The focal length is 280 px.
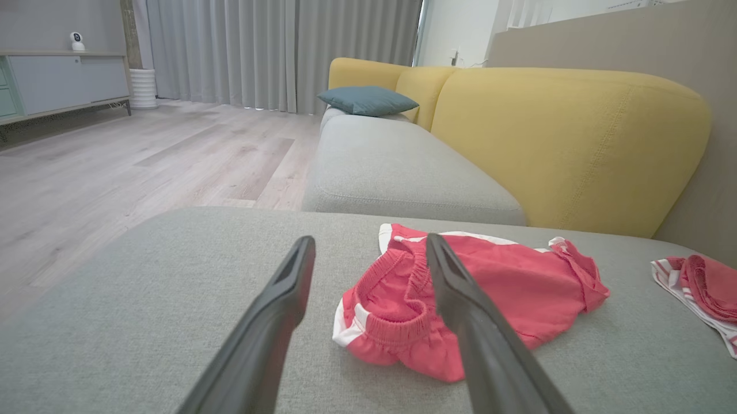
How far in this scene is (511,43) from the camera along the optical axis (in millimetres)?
1467

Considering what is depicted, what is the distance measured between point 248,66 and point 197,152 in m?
2.059

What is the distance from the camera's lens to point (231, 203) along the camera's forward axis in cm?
121.8

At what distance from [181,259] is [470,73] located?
1.382m

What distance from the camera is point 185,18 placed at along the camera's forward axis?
2.987 m

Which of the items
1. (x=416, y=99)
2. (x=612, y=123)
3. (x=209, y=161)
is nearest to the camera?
(x=612, y=123)

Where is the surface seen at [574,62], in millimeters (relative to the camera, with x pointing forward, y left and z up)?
(1037, -782, 597)

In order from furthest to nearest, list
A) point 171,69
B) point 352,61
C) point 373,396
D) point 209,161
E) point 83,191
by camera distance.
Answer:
1. point 171,69
2. point 352,61
3. point 209,161
4. point 83,191
5. point 373,396

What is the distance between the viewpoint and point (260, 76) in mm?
3327

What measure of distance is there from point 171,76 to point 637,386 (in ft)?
14.294

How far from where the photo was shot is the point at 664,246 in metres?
0.538

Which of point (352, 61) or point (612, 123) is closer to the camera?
point (612, 123)

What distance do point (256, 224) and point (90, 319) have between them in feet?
0.681

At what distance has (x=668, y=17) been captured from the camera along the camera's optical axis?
2.310 ft

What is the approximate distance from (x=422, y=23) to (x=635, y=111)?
3.261m

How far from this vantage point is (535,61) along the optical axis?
126.6 cm

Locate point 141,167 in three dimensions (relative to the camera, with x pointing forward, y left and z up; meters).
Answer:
(1.433, 1.188, 0.272)

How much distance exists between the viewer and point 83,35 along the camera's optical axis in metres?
2.155

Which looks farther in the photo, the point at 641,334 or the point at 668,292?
the point at 668,292

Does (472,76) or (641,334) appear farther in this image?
(472,76)

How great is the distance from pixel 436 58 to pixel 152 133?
244.1cm

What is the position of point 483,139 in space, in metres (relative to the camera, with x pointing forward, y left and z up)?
(1.032, -0.420, 0.296)

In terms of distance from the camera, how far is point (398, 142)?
102.8 centimetres
